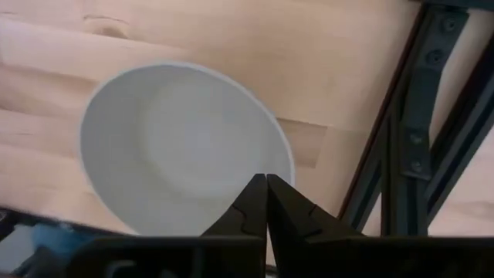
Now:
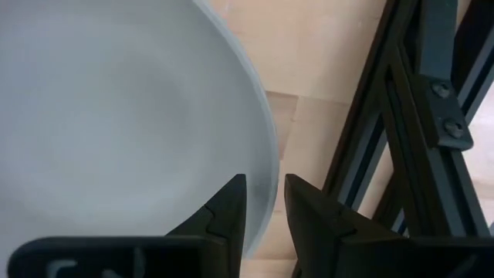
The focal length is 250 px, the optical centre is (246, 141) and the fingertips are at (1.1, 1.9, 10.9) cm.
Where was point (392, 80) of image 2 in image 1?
[391, 125]
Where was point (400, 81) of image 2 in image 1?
[392, 128]
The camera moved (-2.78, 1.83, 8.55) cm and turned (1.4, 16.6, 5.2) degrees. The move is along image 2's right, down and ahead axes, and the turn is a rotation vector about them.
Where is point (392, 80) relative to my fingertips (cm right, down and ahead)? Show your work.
Same point in image 1: (391, 125)
Lens distortion: small
Without the rotation = (391, 125) rotated by (-1.4, -16.6, -5.2) degrees = (305, 124)
Disparity in x = 305 - 392 = -87 px
Pixels from centre = 305 - 246 = 59 px
Depth = (focal length * move right - pixels from centre * move ahead) / disparity = (250 * (-2.78) - 59 * 8.55) / (-87) = (-695 - 504.45) / (-87) = -1199.45 / (-87) = 13.8 cm
Right of the camera = (x - centre x) * depth / focal length = (392 - 246) * 13.8 / 250 = 8.1 cm
Down from the camera = (y - centre y) * depth / focal length = (80 - 141) * 13.8 / 250 = -3.4 cm
From the fingertips = (right, down, depth) - fingertips = (8.1, -3.4, 13.8) - (1.1, 1.9, 10.9) = (7.0, -5.3, 2.9) cm
Between the fingers? no
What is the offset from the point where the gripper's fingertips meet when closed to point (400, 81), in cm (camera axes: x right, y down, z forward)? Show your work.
Same point in image 1: (392, 128)
Lens distortion: small
Without the rotation = (392, 128) rotated by (-1.4, -16.6, -5.2) degrees = (306, 127)
Disparity in x = 306 - 400 = -94 px
Pixels from centre = 306 - 246 = 60 px
Depth = (focal length * move right - pixels from centre * move ahead) / disparity = (250 * (-2.78) - 60 * 8.55) / (-94) = (-695 - 513) / (-94) = -1208 / (-94) = 12.9 cm
Right of the camera = (x - centre x) * depth / focal length = (400 - 246) * 12.9 / 250 = 7.9 cm
Down from the camera = (y - centre y) * depth / focal length = (81 - 141) * 12.9 / 250 = -3.1 cm
From the fingertips = (right, down, depth) - fingertips = (7.9, -3.1, 12.9) - (1.1, 1.9, 10.9) = (6.8, -5.0, 2.0) cm
Between the fingers? no
